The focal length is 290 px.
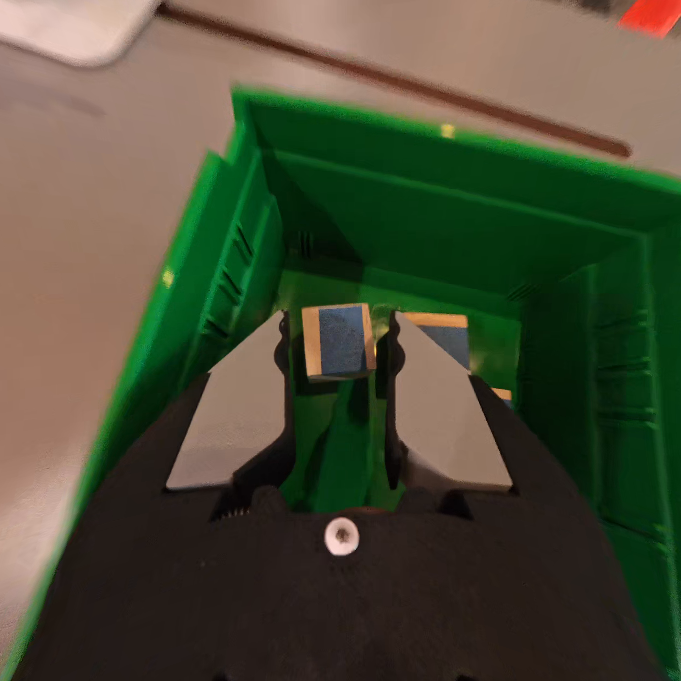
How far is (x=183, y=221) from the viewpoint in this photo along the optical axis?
4.09 inches

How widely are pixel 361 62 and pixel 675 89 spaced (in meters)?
0.31

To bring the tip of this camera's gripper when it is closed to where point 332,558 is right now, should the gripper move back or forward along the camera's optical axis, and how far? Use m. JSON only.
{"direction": "back", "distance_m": 0.105}

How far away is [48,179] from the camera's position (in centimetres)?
21.8

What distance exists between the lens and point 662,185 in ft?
0.40

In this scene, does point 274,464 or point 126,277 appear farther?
point 126,277

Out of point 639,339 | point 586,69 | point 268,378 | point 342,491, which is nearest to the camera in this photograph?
point 268,378

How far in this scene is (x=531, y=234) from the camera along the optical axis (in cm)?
15.8

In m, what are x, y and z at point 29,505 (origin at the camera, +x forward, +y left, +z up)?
(0.168, 0.183, -0.097)

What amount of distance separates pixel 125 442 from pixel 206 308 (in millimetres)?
57

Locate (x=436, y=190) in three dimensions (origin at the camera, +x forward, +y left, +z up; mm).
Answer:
(145, -49, 76)

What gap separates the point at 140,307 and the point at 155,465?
6.86 inches

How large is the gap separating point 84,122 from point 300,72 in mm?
184

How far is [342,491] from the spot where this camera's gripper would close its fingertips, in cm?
11.2

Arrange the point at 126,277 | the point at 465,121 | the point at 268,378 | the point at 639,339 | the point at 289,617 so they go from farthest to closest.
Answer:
1. the point at 465,121
2. the point at 126,277
3. the point at 639,339
4. the point at 268,378
5. the point at 289,617

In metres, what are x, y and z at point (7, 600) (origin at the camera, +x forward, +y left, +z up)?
(0.157, 0.183, -0.142)

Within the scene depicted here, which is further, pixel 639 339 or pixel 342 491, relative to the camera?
pixel 342 491

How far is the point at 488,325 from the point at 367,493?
14.4 centimetres

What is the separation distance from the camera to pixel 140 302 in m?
0.20

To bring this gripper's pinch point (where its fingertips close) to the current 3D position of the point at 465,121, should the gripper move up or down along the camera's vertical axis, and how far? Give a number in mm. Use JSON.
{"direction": "up", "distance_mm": 182}

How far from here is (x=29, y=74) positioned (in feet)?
0.78

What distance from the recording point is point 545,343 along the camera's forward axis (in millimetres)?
189

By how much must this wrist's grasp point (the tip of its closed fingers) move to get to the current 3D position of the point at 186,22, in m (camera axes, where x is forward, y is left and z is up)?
(0.109, 0.141, 0.278)

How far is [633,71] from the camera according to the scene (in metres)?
0.28

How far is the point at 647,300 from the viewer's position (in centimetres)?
13.6

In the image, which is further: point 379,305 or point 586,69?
point 586,69

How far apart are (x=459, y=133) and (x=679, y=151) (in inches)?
12.23
